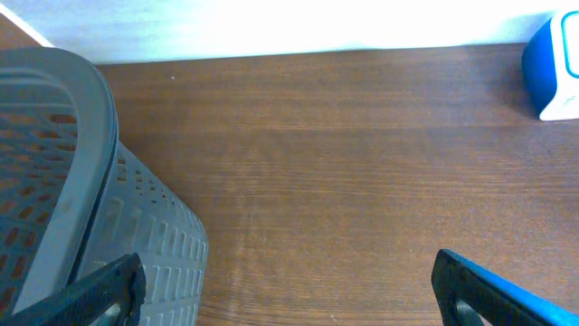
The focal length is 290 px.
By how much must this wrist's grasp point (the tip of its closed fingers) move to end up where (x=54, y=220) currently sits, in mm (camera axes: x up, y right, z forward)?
(7, -110, 41)

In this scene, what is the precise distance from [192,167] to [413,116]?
34.6 cm

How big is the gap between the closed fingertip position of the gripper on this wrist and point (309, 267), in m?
0.300

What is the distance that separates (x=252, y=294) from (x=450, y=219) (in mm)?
272

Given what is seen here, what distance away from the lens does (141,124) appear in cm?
49.5

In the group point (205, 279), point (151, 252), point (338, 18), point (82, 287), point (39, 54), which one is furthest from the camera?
point (338, 18)

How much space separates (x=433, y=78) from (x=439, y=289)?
446 millimetres

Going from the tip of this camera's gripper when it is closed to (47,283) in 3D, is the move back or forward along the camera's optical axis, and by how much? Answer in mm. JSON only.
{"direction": "forward", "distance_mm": 29}

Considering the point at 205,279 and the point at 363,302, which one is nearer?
the point at 363,302

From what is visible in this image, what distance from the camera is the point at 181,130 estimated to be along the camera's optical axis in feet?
1.576

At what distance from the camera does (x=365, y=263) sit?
371 millimetres

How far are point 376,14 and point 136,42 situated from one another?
0.406 metres

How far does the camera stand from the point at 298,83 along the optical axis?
0.487m

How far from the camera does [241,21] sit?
458 millimetres

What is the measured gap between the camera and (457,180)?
0.397m

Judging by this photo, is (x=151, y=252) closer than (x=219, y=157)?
Yes

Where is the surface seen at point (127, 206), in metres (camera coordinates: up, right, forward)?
(-0.029, -0.109, 0.194)

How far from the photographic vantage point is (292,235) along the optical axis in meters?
0.395

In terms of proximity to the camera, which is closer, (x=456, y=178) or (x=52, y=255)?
(x=52, y=255)

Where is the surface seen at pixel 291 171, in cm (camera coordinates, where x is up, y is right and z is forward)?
(-1.1, 0.2, 43.0)

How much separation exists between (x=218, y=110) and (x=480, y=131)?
0.400 meters

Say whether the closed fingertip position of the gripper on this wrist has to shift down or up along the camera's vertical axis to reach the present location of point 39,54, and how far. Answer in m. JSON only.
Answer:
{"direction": "up", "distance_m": 0.102}

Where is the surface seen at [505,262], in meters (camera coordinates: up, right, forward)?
(-0.119, 0.260, 0.352)

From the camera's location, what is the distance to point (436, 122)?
432mm

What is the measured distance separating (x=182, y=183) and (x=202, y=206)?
0.170 feet

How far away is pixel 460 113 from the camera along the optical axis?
43.3 centimetres

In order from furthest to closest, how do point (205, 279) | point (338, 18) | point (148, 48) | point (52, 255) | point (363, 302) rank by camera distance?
point (148, 48) → point (338, 18) → point (205, 279) → point (363, 302) → point (52, 255)
